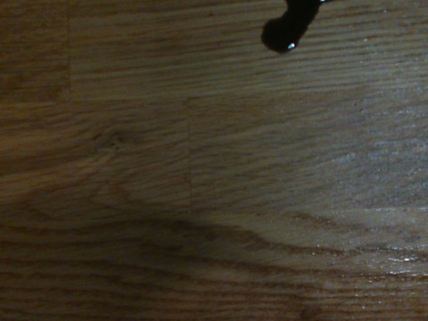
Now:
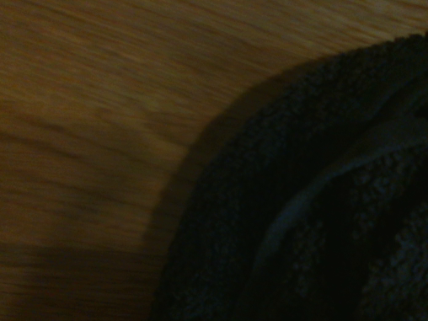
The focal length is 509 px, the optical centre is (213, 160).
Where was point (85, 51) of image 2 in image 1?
out of view
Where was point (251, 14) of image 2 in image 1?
out of view
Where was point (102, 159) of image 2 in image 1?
out of view
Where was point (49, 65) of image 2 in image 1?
out of view
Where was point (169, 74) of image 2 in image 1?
out of view
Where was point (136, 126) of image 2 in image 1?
out of view
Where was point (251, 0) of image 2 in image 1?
out of view
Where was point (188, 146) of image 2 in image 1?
out of view
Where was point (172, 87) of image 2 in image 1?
out of view
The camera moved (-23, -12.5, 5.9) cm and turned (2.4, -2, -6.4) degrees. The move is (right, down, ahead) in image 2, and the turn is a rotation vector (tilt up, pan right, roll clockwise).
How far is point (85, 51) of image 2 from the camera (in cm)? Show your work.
Same point in image 1: out of view, so can't triangulate
Depth by eye ≈ 19.0 cm
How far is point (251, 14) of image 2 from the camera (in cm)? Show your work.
Same point in image 1: out of view, so can't triangulate
Depth by eye ≈ 18.9 cm
